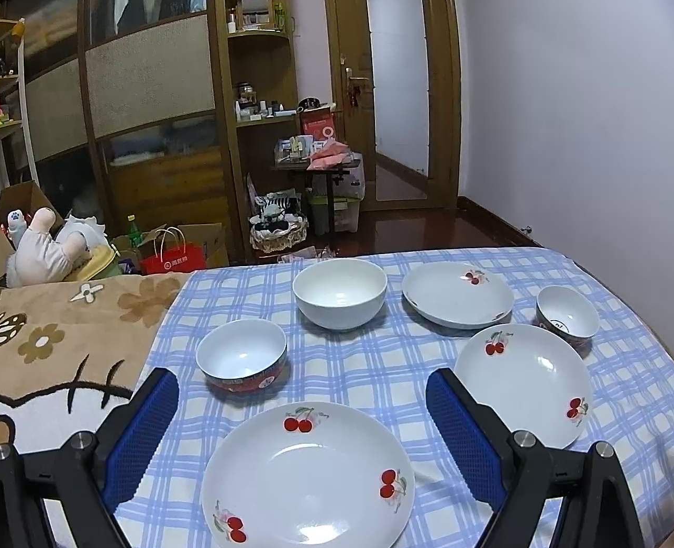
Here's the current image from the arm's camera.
Operator: The spot at [301, 60] or the spot at [195, 165]: which one is nearer the camera? Use a full sentence.
Robot: Comparing how far the spot at [301, 60] and the spot at [195, 165] are from the camera, the nearer is the spot at [195, 165].
Operator: What distance is there between the spot at [249, 225] and the spot at [301, 60]? Use a full sentence.
Robot: Going straight from the spot at [249, 225] to the spot at [301, 60] covers 1.11 m.
Operator: Estimate how far from the lens the spot at [336, 47] is. Use a full sentence.
Robot: The image puts the spot at [336, 47] at a depth of 1.66 m.
Operator: Which is at a greater distance from the camera, the spot at [428, 241] or the spot at [202, 196]? Use a full sentence.
Robot: When the spot at [428, 241] and the spot at [202, 196] are compared by camera distance, the farther is the spot at [428, 241].
Operator: From the camera, how far is the spot at [465, 39]? Use a full sentence.
Robot: Relative to the camera, the spot at [465, 39] sits at a depth of 1.71 m.
